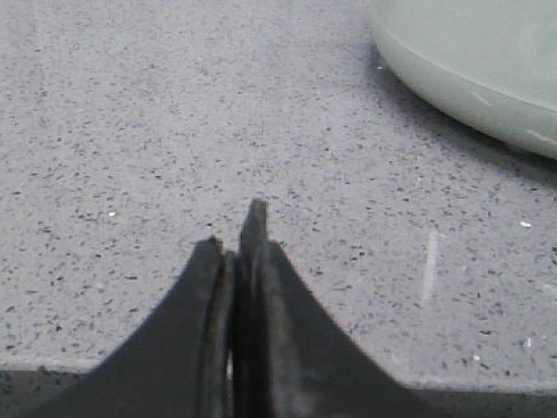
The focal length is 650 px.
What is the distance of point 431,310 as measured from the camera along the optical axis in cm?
21.6

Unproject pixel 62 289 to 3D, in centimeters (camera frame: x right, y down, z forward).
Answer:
(-6.8, 2.5, 20.7)

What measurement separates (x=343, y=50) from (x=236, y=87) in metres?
0.09

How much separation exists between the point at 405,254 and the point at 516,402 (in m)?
0.06

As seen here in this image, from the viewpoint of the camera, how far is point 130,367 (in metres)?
0.08

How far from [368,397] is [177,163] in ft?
0.70

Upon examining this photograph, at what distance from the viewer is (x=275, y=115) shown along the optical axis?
319mm

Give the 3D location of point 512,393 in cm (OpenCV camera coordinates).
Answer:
(6.5, 5.1, 19.3)

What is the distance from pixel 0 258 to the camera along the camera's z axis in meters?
0.21

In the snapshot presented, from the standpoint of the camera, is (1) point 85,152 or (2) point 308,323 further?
(1) point 85,152

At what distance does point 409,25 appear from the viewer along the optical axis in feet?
0.99

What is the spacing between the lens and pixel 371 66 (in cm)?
38.1

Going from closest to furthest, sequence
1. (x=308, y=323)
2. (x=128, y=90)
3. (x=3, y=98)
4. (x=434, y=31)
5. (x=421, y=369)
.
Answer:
(x=308, y=323) → (x=421, y=369) → (x=434, y=31) → (x=3, y=98) → (x=128, y=90)

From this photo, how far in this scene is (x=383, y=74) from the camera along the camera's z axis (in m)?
0.37

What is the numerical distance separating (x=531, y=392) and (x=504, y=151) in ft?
0.47

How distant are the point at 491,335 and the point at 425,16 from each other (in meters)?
0.15

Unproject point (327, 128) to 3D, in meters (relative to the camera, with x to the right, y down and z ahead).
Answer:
(0.024, -0.039, 0.312)

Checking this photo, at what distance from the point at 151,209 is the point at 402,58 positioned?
14.6 cm

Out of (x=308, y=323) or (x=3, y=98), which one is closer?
(x=308, y=323)

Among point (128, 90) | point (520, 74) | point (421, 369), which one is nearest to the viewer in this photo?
point (421, 369)

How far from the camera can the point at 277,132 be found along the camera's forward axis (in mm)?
304

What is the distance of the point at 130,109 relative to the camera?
311 millimetres

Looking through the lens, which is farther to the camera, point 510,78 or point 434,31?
point 434,31
